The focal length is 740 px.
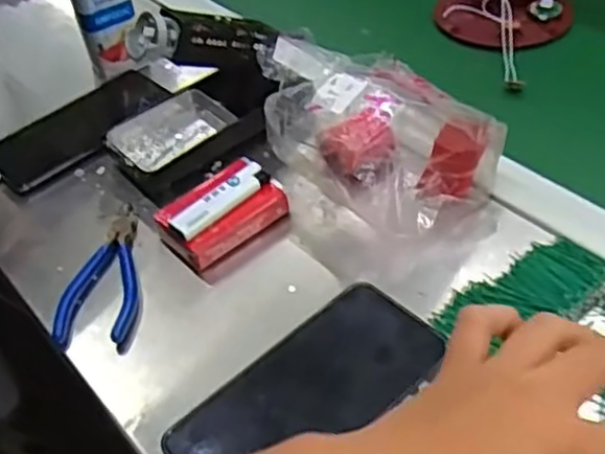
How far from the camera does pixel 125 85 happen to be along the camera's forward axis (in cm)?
70.9

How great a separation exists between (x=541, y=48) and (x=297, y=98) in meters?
0.254

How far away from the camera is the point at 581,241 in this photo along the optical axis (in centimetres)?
50.5

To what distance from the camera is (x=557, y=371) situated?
0.343 metres

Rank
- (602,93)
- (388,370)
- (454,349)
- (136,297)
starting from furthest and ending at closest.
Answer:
(602,93), (136,297), (388,370), (454,349)

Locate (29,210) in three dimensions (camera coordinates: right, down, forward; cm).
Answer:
(-22.2, -1.3, 59.3)

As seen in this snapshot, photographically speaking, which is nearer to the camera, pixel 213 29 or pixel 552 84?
pixel 213 29

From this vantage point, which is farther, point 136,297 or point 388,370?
point 136,297

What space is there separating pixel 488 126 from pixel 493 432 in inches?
10.13

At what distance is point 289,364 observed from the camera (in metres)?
0.444

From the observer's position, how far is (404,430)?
319 millimetres

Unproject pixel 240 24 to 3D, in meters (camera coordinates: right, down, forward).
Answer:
(-0.049, -0.159, 0.585)

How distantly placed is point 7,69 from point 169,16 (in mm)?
328

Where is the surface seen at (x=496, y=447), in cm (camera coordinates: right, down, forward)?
(7.9, 8.9, 30.8)

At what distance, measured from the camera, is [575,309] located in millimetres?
459

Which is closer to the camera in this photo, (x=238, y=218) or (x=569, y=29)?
(x=238, y=218)

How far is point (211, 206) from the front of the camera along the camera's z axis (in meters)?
0.510

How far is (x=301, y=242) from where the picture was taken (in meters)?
0.534

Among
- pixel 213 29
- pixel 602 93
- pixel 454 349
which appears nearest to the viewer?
pixel 454 349

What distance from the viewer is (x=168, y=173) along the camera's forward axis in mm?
575

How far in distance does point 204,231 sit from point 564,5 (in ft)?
1.378

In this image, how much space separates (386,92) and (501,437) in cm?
26.2

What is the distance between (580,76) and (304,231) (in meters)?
0.280
